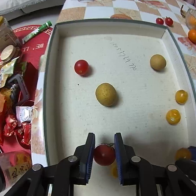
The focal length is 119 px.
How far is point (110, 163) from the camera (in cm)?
11.2
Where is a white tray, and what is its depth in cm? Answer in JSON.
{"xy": [123, 32], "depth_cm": 18.7}
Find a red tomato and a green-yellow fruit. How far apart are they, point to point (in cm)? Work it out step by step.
Red tomato: pixel (104, 155), depth ≈ 11.0 cm
Green-yellow fruit: pixel (106, 94), depth ≈ 13.6 cm
Offset in the image plane ≈ 6.1 cm
Depth offset = 13.6 - 11.0 = 2.6 cm
Distance = √(offset in the image plane² + depth offset²) = √(6.1² + 2.6²) = 6.6 cm
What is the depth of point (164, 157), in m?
0.15
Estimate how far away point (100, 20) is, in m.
0.16
